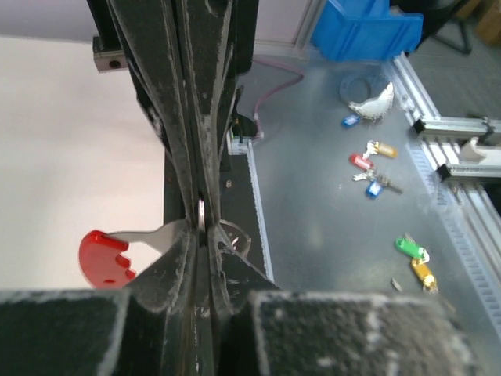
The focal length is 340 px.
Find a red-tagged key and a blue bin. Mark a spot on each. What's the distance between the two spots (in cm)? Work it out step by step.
Red-tagged key: at (356, 160), depth ~ 64.9 cm
Blue bin: at (370, 35), depth ~ 77.0 cm
Difference across the image ~ 31.1 cm
Depth difference = 77.0 - 64.9 = 12.1 cm
Straight-line distance = sqrt(difference across the image**2 + depth difference**2) = sqrt(31.1**2 + 12.1**2) = 33.4 cm
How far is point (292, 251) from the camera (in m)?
0.53
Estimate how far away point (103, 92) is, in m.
0.67
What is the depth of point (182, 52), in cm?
11.5
